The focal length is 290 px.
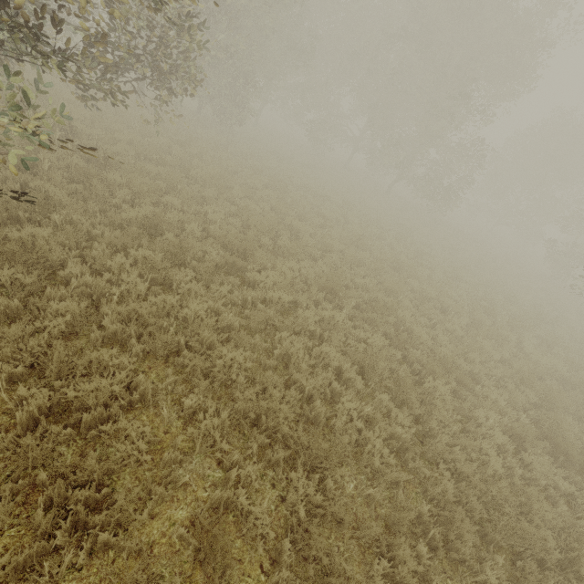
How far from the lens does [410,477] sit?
4348 millimetres

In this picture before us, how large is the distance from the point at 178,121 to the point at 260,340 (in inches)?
664

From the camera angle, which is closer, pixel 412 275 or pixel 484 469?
pixel 484 469

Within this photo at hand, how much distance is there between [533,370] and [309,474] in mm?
8687

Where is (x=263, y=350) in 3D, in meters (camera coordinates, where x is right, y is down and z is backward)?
(-0.55, 1.12, -5.56)

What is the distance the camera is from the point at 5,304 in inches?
163

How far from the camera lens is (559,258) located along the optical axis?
67.7 ft

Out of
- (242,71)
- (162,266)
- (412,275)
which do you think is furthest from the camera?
(242,71)

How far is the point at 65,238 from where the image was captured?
18.5 ft

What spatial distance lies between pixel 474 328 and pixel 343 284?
5.14 meters

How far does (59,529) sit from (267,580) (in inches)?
82.2

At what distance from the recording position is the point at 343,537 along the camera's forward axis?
367 centimetres

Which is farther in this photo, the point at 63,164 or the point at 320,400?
the point at 63,164

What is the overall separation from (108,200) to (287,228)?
5.71m

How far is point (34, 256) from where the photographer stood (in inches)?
183

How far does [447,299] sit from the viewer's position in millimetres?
10102

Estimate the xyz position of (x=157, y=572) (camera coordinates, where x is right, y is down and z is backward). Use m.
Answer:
(-1.18, 2.45, -2.55)

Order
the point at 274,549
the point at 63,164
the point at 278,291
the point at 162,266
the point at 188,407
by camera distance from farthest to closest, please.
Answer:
the point at 63,164, the point at 278,291, the point at 162,266, the point at 188,407, the point at 274,549

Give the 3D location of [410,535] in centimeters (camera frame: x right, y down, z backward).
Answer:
(149, 306, -368)

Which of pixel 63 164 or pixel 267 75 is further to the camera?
pixel 267 75

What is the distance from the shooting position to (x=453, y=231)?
78.1 ft

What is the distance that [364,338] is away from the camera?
697cm

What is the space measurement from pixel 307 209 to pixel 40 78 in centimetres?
1049
